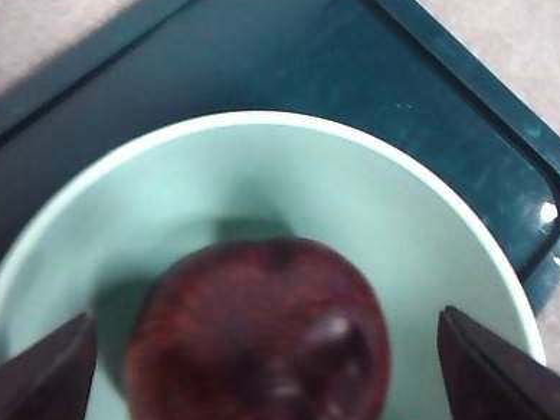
> Give me the depth of the plum located at (261, 366). Report lengths in mm. No need to be exact.
134
> Find the real distance, not the image one, between the spot at (16, 344) and the spot at (278, 252). Report lengths in mm. No need to be exact.
60
> Determine whether the spot at (218, 360) is positioned at a distance of less than 100 millimeters from the camera. Answer yes or no.
no
> What's the z-distance of the spot at (16, 344) from the camera, in mm? No need to be exact.
137
> Is the spot at (278, 252) at a shallower depth than the spot at (140, 131)? Answer yes or no.
yes
> i need the depth for the spot at (51, 275)
Report lengths in mm. No need to be exact.
146
> Please report the distance between the lens and the spot at (36, 414). Report lengths in mm. No need to be exact.
98
